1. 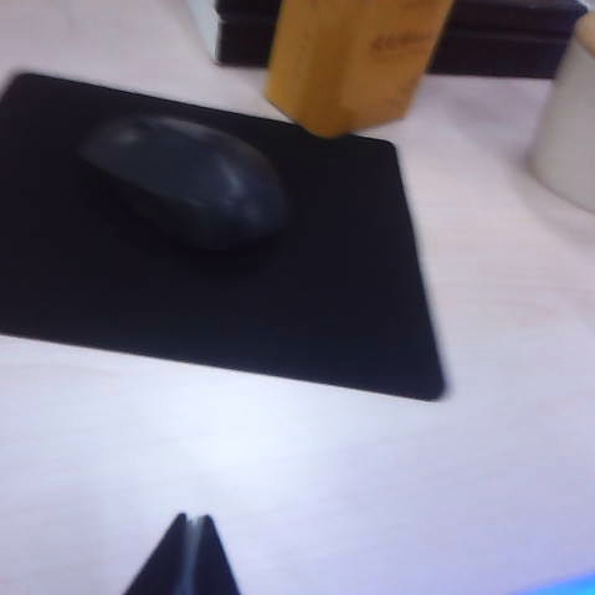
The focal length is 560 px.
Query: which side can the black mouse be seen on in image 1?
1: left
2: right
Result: 1: left
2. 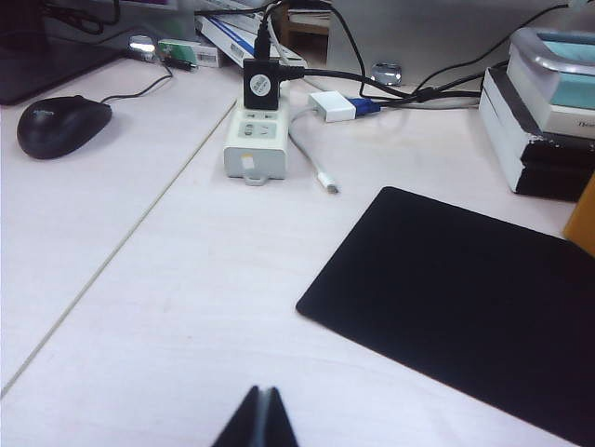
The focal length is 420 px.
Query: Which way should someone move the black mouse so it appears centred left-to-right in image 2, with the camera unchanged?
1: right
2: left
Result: 1: right
